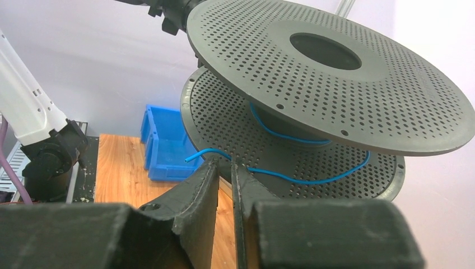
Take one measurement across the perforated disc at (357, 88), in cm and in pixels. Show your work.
Physical size ≈ 17.5 cm
Edge pixels: (190, 13), (469, 139)
Size in pixels = √((469 - 190)² + (139 - 13)²) = 306 px
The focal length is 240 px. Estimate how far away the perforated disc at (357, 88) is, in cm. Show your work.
Distance from the camera = focal length · physical size / size in pixels = 240 · 17.5 / 306 = 13.7 cm
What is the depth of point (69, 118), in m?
0.698
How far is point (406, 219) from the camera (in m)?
0.621
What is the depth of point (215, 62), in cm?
12.2
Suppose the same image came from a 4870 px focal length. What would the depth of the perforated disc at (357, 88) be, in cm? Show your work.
Distance from the camera = focal length · physical size / size in pixels = 4870 · 17.5 / 306 = 278.5 cm
